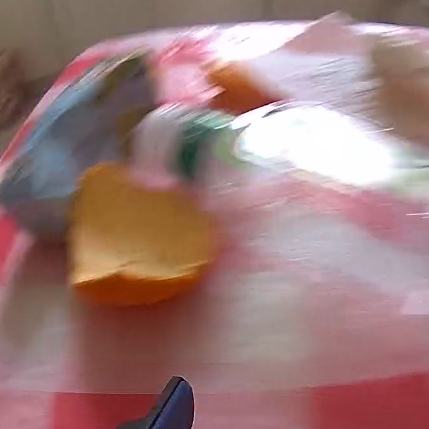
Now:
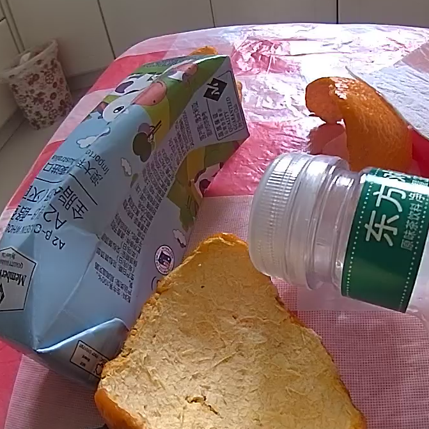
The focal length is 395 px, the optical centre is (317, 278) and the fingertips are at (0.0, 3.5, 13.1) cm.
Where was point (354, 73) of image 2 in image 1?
[246, 57]
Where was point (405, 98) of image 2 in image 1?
[273, 69]
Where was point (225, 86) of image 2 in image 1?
[149, 70]
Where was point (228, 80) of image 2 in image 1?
[151, 66]
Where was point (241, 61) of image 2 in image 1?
[168, 55]
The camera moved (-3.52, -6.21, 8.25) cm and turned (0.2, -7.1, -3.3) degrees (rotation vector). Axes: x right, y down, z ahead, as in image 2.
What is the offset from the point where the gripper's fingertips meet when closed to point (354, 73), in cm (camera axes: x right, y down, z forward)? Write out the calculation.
In image 1: (246, 57)
Lens distortion: too large to triangulate
Estimated depth ~ 20.8 cm
Right of the camera ~ 2.1 cm
Down from the camera ~ -12.0 cm
Offset = (right, down, depth) - fingertips = (2.1, -12.0, 20.8) - (0.0, 3.5, 13.1) = (2.1, -15.5, 7.7) cm
Between the fingers? no
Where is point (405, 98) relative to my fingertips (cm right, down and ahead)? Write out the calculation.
In image 1: (273, 69)
Lens distortion: too large to triangulate
Estimated depth ~ 17.3 cm
Right of the camera ~ 4.2 cm
Down from the camera ~ -8.7 cm
Offset = (right, down, depth) - fingertips = (4.2, -8.7, 17.3) - (0.0, 3.5, 13.1) = (4.2, -12.2, 4.2) cm
Between the fingers? no
